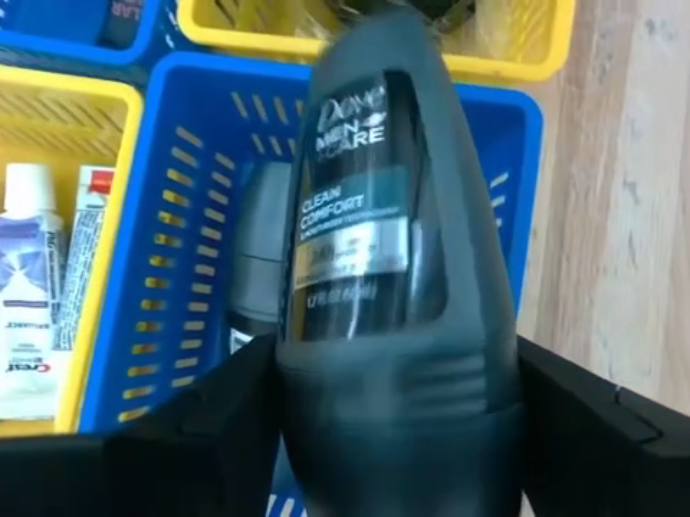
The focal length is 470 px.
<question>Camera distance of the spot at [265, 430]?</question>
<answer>81 millimetres.</answer>
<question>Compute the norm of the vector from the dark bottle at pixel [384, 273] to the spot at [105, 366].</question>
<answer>98 millimetres.</answer>
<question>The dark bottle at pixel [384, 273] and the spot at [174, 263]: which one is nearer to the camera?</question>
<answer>The dark bottle at pixel [384, 273].</answer>
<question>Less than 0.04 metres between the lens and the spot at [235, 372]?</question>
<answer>No.</answer>
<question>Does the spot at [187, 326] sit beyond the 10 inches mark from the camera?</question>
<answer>No.</answer>
